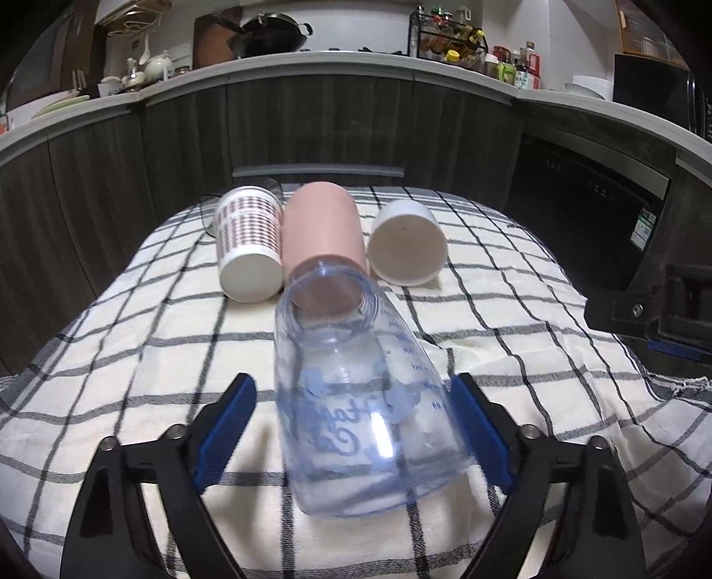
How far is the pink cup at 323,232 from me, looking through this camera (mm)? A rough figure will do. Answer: 194 millimeters
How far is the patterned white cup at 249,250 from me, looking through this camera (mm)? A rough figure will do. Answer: 185 millimeters
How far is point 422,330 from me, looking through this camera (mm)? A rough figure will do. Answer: 201 millimeters
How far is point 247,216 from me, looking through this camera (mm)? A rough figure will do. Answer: 207 millimeters
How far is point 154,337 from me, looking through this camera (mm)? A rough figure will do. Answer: 173 millimeters
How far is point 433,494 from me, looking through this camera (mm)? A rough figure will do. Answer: 108 millimeters
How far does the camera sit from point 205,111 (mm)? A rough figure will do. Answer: 650 millimeters
